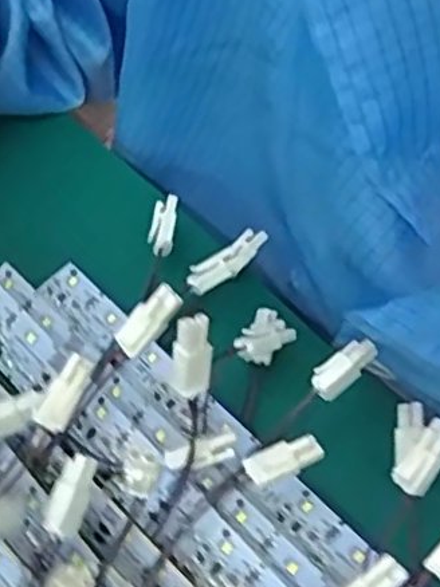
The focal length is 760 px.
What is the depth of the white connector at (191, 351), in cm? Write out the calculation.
Endpoints: (197, 314), (188, 400)
True span ≈ 2.6 cm
Apparent span = sqrt((197 - 188)^2 + (400 - 314)^2) = 86 px
Distance = focal length * true span / apparent span = 760 * 2.6 / 86 = 23.0 cm
